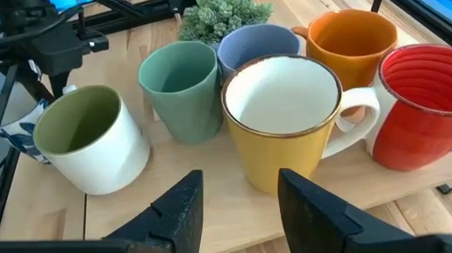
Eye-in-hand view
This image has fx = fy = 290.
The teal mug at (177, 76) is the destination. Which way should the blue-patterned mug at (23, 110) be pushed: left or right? Right.
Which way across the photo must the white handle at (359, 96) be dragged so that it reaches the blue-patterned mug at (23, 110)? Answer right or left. Left.
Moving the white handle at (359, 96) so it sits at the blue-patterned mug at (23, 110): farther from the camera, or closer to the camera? Farther.
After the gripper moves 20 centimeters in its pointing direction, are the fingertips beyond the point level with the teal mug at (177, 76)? No.
